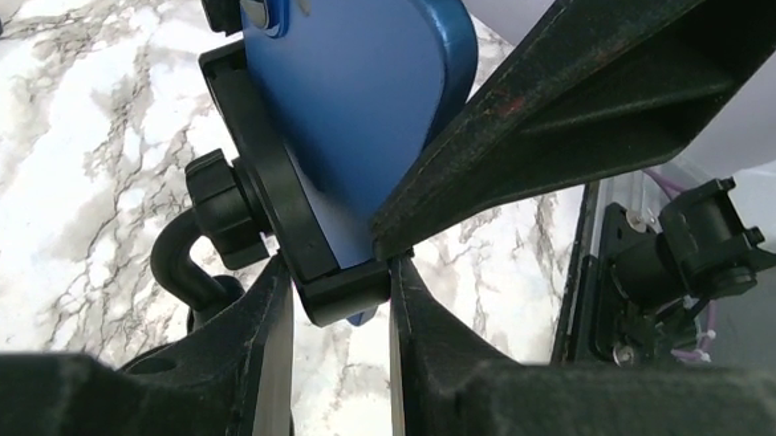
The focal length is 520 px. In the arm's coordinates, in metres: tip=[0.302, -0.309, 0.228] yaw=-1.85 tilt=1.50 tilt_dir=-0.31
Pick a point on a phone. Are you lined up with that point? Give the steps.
Phone: at (360, 41)
Spot straight below the gripper: (346, 269)
Gap right in the image: about -0.026 m, after correcting for the viewing angle (in raw pixels, the point is right of the landing spot)
Gap up in the image: about 0.008 m
Image right, in the arm's axes = (cos(yaw), sin(yaw)) = (cos(-1.85), sin(-1.85)) = (-0.276, -0.961)
Image up, in the arm's axes = (-sin(yaw), cos(yaw)) = (0.961, -0.276)
Move = gap right * image right + gap up * image up = -0.026 * (-0.276, -0.961) + 0.008 * (0.961, -0.276) = (0.015, 0.023) m
Target = tip + move = (0.302, -0.309) + (0.015, 0.023) = (0.317, -0.286) m
Length of the move = sqrt(0.015^2 + 0.023^2) = 0.027 m
Lined up (within 0.02 m)? 0.027 >= 0.02, so no
